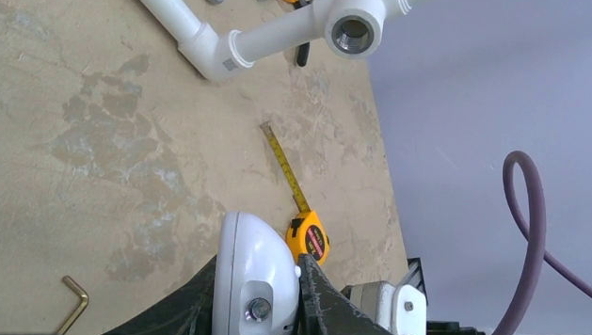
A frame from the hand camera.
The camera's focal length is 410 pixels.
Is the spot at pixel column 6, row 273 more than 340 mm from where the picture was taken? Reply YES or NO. NO.
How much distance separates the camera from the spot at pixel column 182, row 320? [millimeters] 87
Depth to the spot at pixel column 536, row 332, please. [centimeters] 71.9
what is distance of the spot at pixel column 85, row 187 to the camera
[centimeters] 25.5
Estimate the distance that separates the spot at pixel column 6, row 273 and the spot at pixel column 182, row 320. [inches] 7.0
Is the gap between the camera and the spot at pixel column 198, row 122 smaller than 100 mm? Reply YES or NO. NO.
